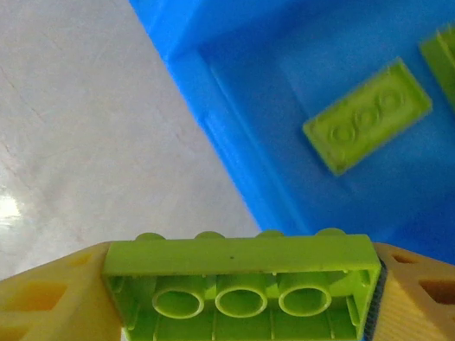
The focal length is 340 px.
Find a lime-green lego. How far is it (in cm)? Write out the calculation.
Position in the image: (391, 101)
Opposite edges: (317, 152), (417, 83)
Size in the image = √((417 - 317)² + (152 - 83)²) = 121 px
True size ≈ 6.5 cm
Distance = focal length × true size / size in the image = 340 × 6.5 / 121 = 18.3 cm
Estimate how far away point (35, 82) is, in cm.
19.6
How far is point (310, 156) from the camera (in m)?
0.19
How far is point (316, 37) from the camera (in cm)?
19.4
